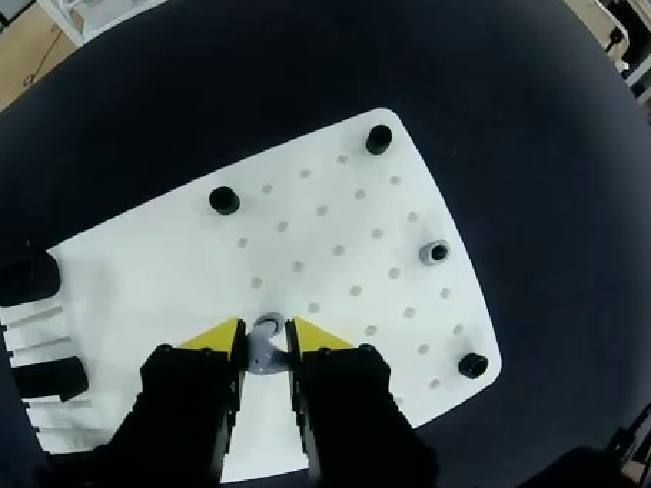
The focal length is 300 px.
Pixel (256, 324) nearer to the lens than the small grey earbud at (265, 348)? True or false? false
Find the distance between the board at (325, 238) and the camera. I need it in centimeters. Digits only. 13.9
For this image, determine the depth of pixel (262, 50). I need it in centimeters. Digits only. 15.8
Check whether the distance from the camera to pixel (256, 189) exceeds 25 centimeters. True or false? false
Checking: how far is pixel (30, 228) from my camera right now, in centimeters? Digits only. 13.5
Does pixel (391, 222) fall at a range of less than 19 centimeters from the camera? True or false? true
